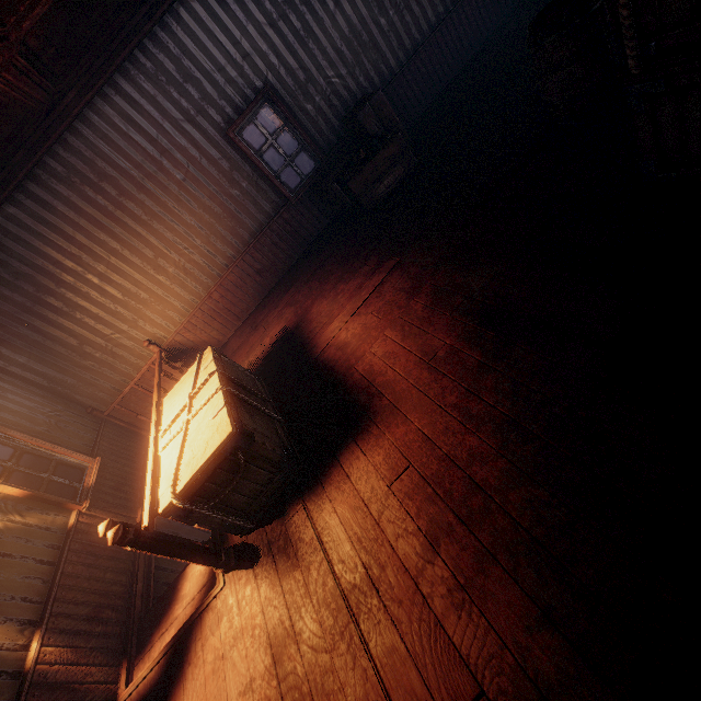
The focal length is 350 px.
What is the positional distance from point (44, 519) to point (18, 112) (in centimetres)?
486

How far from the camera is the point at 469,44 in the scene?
22.9 ft

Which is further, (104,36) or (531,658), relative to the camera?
(104,36)

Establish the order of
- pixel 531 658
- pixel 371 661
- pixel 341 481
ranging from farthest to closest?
pixel 341 481 → pixel 371 661 → pixel 531 658

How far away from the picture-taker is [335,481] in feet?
10.3

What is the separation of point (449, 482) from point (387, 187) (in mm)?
4935

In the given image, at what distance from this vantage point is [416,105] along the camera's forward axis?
697 cm

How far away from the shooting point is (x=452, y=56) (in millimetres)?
6914

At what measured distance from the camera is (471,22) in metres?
6.82

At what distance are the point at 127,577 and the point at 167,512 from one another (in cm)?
231

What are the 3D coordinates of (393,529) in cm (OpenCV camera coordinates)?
(31, 130, 254)

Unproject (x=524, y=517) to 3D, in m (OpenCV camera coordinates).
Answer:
(1.02, 0.98, 2.06)

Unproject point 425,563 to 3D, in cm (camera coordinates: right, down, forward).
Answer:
(49, 138, 227)

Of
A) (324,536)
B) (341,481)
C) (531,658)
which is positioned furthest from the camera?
(341,481)

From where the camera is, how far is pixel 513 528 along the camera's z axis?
2.06 m

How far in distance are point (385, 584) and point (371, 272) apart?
3.62m

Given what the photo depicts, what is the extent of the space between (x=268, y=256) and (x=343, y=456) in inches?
189

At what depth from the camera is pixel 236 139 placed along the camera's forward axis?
586 cm

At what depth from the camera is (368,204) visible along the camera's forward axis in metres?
5.88

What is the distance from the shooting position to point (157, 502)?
5715 millimetres

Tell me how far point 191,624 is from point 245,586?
0.76 m

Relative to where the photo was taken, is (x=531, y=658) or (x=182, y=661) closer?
(x=531, y=658)
